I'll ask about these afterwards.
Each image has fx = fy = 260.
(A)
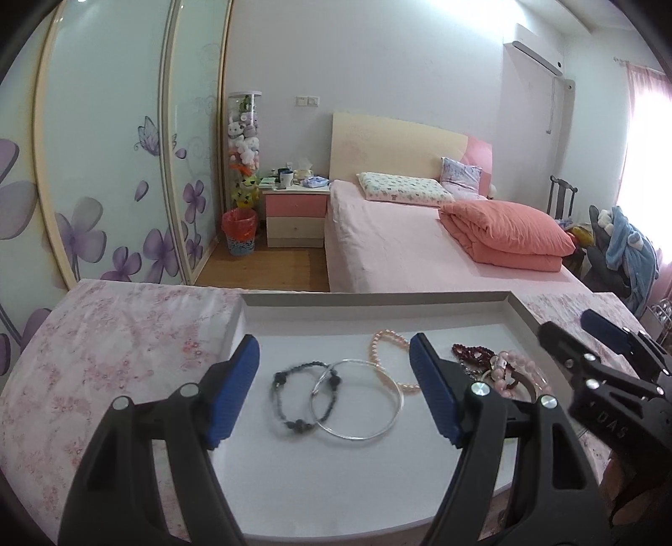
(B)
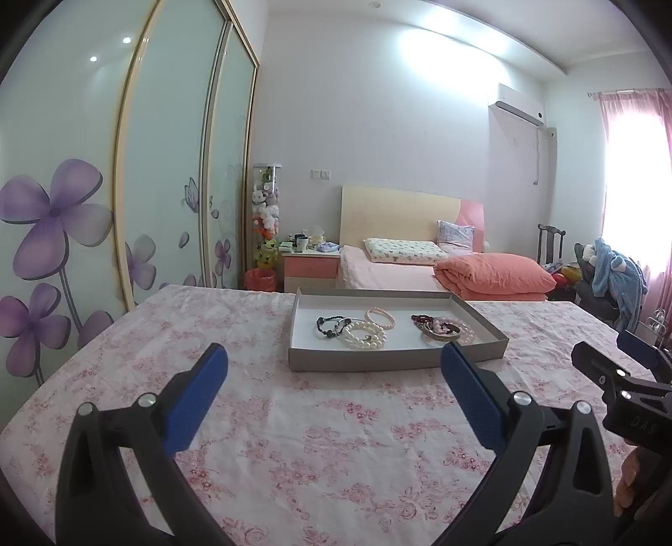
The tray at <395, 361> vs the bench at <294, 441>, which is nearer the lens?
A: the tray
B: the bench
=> B
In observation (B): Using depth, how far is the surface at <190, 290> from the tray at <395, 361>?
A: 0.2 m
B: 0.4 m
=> B
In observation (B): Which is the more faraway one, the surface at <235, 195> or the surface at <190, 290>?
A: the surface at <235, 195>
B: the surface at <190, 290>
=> A
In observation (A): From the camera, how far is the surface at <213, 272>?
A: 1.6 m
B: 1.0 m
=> A
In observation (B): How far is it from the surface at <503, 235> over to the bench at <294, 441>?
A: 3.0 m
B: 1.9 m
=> A
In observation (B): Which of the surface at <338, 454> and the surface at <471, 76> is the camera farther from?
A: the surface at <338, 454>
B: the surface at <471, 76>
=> B
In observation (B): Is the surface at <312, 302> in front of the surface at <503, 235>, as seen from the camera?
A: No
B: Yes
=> B
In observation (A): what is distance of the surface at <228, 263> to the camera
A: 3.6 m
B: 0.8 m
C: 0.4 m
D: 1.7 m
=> D
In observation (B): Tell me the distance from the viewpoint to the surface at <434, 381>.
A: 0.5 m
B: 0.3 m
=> B
